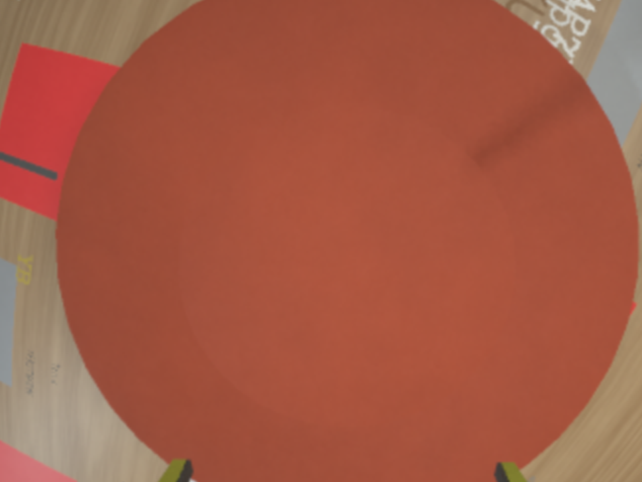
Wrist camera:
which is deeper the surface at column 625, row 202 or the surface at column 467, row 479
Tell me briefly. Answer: Farther: the surface at column 467, row 479
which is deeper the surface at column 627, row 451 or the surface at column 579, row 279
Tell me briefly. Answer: Farther: the surface at column 627, row 451
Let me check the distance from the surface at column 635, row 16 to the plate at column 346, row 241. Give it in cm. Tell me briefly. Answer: That's roughly 16.9 cm.
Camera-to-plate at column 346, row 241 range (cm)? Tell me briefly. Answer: Approximately 18.6 cm.
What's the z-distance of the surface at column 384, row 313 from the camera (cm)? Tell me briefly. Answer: Looks like 19.2 cm.
